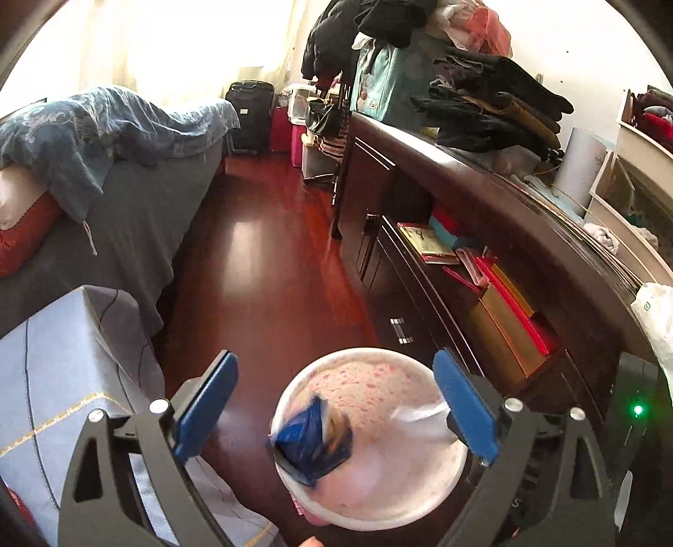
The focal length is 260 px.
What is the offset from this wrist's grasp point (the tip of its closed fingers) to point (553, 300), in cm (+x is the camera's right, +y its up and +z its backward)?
(28.3, 0.8, -12.0)

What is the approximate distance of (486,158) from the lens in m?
0.415

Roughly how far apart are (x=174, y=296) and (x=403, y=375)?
85.7 centimetres

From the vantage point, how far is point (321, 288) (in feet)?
3.360

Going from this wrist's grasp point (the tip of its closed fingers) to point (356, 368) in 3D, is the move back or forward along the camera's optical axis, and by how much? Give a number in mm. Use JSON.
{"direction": "forward", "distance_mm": 194}

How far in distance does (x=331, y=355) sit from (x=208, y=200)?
1.479 meters

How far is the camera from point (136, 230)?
1.524ft

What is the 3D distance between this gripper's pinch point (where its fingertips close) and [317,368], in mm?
164

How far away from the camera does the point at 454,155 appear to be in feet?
1.457

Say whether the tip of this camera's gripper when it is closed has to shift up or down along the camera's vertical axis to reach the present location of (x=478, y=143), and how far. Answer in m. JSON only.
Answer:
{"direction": "up", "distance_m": 0.287}

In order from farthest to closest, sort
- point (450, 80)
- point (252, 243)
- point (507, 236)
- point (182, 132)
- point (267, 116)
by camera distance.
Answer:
point (267, 116) → point (252, 243) → point (182, 132) → point (450, 80) → point (507, 236)

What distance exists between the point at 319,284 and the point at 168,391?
68.9 centimetres

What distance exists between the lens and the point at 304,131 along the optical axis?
5.942ft

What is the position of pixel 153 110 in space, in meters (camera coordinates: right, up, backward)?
(-0.460, 0.423, -0.415)

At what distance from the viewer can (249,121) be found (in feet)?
6.306

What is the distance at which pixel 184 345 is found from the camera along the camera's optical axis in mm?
700

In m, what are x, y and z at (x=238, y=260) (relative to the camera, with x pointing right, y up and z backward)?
(-0.424, 0.084, -1.054)

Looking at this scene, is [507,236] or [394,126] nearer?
[507,236]

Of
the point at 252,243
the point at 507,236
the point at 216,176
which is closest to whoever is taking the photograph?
the point at 507,236

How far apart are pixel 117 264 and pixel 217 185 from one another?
55.22 inches

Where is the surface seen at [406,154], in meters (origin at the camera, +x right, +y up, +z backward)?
(0.175, 0.318, -0.585)

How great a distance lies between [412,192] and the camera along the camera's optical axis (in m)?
0.702

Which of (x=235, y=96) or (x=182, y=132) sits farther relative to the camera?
(x=235, y=96)

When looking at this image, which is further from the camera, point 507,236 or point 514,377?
point 514,377

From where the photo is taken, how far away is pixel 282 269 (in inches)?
41.96

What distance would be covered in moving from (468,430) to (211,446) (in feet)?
2.228

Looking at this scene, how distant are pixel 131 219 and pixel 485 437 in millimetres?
649
